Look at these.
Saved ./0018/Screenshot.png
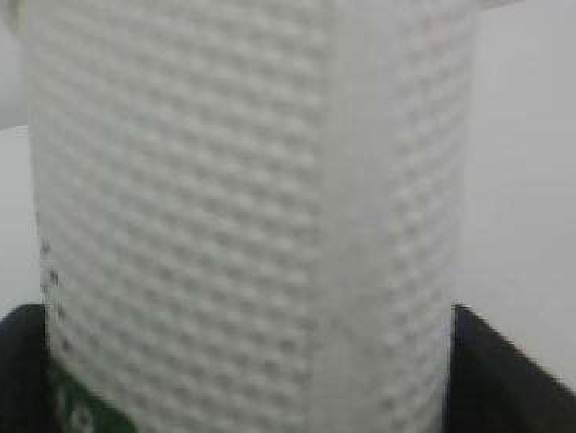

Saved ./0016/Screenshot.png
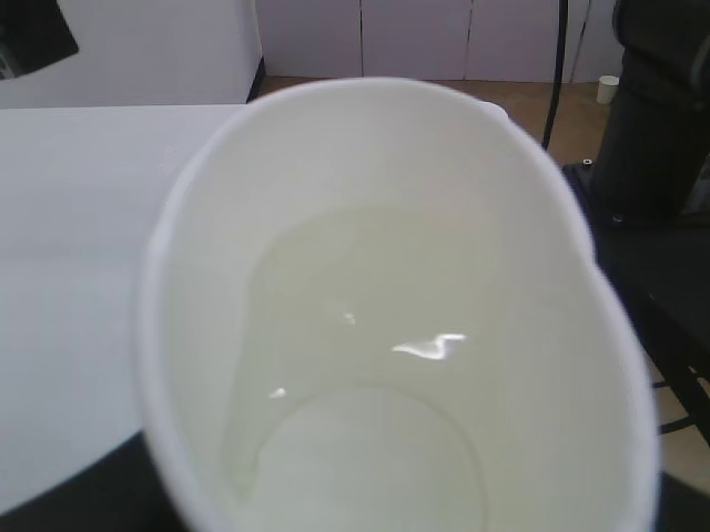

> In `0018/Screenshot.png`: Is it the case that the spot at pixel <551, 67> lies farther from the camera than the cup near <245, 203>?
yes
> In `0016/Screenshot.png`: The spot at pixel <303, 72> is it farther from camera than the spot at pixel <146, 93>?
yes
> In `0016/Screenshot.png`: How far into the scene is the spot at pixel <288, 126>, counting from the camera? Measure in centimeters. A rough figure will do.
11cm
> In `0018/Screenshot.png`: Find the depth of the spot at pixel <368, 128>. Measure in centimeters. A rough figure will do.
8cm
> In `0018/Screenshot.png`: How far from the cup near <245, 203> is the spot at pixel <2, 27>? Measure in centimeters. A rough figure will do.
27cm
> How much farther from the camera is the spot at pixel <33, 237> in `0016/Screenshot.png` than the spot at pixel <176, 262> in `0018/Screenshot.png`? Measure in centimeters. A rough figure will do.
35cm
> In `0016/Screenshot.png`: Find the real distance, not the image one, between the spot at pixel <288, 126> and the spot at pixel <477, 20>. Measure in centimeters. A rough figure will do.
229cm
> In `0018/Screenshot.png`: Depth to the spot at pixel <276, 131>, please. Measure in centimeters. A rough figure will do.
7cm
